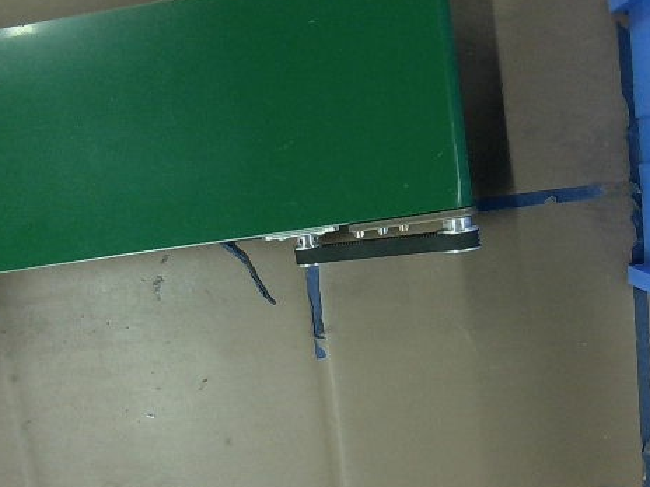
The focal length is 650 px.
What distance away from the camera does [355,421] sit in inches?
19.56

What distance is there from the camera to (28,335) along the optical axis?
1.665ft

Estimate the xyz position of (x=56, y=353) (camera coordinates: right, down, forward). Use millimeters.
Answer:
(-208, 86, 508)

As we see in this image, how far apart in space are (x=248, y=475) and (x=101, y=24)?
342 mm

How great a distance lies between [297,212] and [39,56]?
18.5 centimetres

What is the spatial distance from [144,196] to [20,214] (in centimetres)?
8.3

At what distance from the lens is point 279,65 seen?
0.403m

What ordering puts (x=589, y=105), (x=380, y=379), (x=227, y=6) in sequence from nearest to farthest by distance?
(x=227, y=6)
(x=589, y=105)
(x=380, y=379)

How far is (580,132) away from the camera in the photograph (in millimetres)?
457

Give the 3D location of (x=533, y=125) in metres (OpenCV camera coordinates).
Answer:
(0.147, -0.083, 0.459)

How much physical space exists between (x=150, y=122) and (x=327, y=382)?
0.749 ft

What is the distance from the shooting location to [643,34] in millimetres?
421

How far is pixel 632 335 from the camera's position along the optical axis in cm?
47.3

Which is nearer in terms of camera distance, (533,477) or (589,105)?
(589,105)

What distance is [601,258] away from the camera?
46.7cm

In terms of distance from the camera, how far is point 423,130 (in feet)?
1.311

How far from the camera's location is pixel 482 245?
0.472m

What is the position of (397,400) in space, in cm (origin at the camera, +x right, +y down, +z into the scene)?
(5.5, 12.1, 49.2)

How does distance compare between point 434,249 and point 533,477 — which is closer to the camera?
point 434,249

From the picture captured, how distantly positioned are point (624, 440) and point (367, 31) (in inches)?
13.95

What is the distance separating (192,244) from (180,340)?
113 millimetres

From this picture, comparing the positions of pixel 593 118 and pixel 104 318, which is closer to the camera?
pixel 593 118

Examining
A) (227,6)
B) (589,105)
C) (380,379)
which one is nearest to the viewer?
(227,6)
